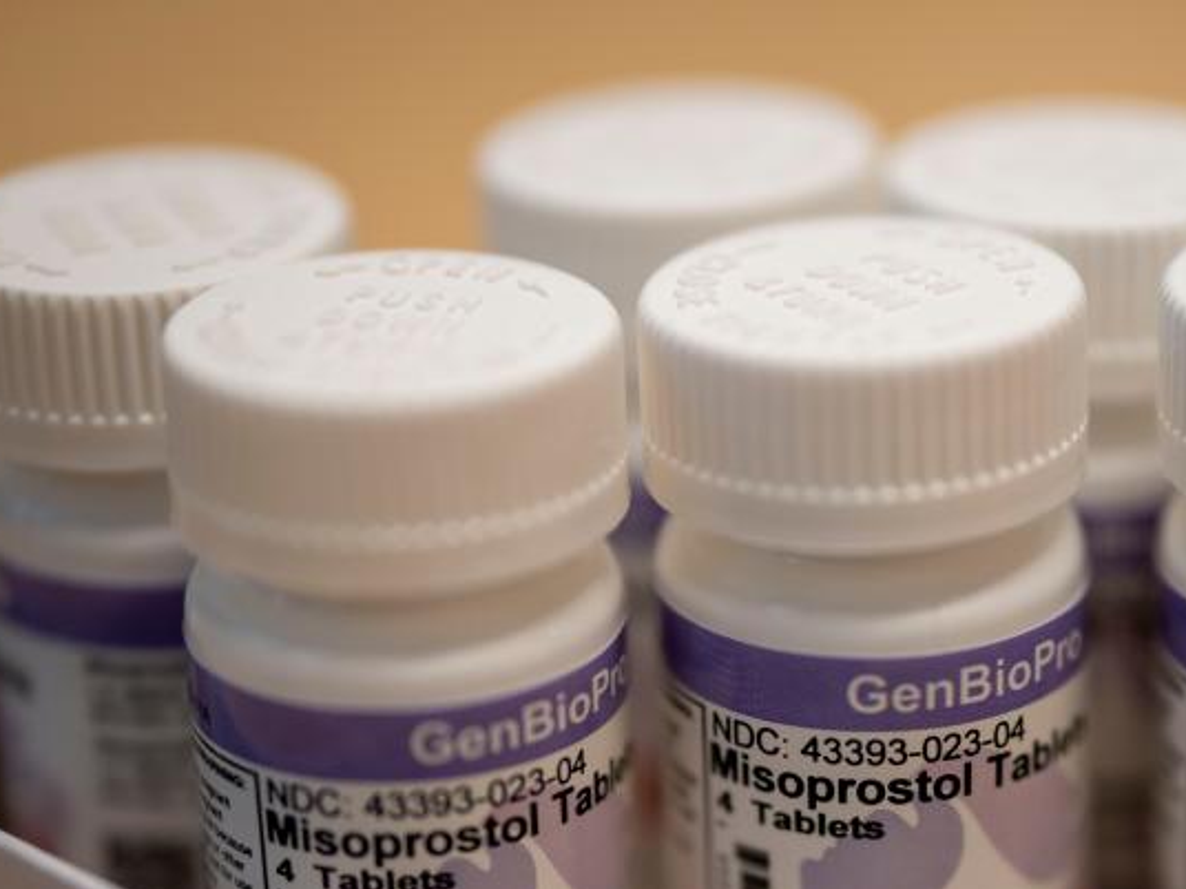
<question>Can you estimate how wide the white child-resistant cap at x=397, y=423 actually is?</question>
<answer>36 millimeters</answer>
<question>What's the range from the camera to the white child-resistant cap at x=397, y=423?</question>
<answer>318 millimeters</answer>
